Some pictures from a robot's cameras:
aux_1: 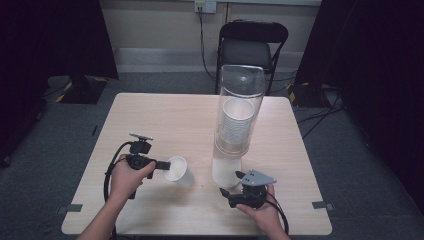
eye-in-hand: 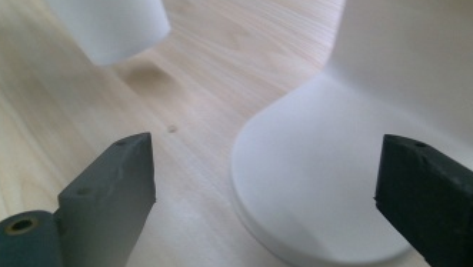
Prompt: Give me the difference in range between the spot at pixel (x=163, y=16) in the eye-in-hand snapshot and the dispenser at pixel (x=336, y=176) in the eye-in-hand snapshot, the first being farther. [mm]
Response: 53 mm

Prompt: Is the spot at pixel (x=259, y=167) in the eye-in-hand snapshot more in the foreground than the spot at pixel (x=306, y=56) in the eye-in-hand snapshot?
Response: yes

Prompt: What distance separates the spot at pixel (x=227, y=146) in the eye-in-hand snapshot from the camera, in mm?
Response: 181 mm

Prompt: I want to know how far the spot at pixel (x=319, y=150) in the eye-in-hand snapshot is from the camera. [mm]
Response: 166 mm

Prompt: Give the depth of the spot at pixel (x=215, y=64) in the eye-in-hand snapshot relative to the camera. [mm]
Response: 234 mm

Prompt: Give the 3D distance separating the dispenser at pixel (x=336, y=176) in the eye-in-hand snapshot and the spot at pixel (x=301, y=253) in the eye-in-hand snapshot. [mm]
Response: 44 mm

